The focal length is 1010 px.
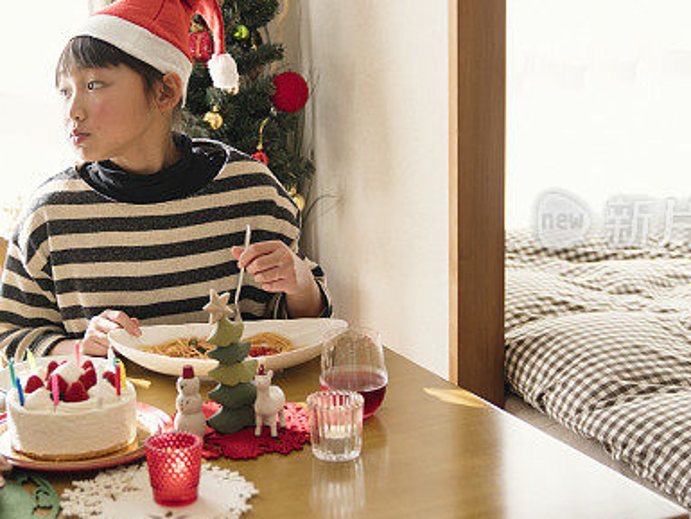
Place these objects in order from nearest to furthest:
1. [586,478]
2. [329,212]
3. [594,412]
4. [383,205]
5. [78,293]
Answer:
[586,478] < [78,293] < [594,412] < [383,205] < [329,212]

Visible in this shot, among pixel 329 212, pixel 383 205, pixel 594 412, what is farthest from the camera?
pixel 329 212

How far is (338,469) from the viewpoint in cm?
124

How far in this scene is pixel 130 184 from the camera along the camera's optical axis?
1.89 m

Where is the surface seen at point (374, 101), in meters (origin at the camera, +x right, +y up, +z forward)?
(0.08, 0.47, 3.05)

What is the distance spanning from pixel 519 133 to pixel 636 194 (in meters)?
0.43

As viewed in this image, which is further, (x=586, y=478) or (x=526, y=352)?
(x=526, y=352)

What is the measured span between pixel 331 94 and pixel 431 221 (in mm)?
950

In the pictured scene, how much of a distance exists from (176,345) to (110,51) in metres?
0.60

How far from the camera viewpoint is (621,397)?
2202 millimetres

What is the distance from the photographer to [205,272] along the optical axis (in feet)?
6.24

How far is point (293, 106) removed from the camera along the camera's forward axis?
3.30 m

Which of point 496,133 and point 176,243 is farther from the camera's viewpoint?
point 496,133

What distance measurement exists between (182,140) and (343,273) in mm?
1513

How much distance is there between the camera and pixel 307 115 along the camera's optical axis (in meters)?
3.68

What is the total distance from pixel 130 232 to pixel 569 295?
1244 millimetres

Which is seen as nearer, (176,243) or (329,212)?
(176,243)

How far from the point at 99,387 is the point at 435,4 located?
157 cm

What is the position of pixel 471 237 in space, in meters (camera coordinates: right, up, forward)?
(0.28, 0.05, 2.36)

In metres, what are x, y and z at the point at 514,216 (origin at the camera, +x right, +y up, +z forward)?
(0.49, 0.13, 3.08)

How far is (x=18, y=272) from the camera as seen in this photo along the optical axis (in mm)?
1842

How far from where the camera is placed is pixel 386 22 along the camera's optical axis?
2883 millimetres

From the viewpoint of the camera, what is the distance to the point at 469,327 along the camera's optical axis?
2.41m
